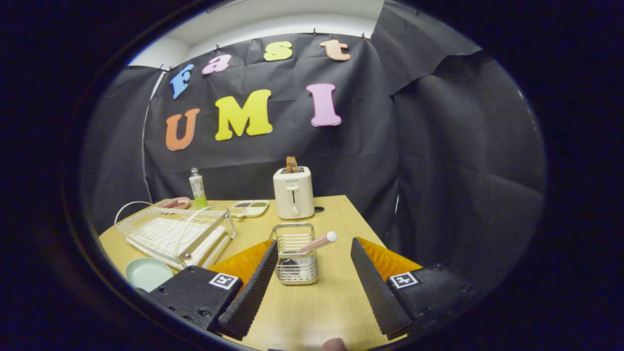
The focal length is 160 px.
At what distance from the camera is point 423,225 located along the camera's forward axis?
62.3cm

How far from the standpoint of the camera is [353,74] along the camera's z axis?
2.240 ft

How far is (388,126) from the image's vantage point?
75.4cm

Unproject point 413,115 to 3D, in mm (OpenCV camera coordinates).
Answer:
(467, -352, 592)

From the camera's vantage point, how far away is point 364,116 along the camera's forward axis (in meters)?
0.760

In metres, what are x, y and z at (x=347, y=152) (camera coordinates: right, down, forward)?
(0.160, -0.161, 0.799)

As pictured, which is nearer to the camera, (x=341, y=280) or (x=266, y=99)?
(x=341, y=280)

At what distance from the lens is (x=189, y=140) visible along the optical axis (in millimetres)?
690

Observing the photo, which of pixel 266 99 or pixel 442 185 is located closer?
pixel 442 185

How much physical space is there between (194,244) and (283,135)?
0.679 meters

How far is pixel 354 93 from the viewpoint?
2.410 feet

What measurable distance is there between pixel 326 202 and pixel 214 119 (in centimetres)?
80.3

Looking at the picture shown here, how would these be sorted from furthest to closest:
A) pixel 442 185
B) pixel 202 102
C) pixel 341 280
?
pixel 202 102 → pixel 442 185 → pixel 341 280

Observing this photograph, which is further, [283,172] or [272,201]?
[272,201]

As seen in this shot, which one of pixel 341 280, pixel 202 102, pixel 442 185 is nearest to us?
pixel 341 280

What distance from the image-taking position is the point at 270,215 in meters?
0.531

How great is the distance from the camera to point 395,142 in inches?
30.45

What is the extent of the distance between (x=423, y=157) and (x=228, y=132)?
0.995 m

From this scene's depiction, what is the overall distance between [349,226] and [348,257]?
5.76 inches

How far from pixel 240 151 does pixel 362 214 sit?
789 millimetres

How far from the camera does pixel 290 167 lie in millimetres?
514

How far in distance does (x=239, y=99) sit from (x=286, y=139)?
15.70 inches

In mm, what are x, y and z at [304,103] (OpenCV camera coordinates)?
(-61, -450, 725)
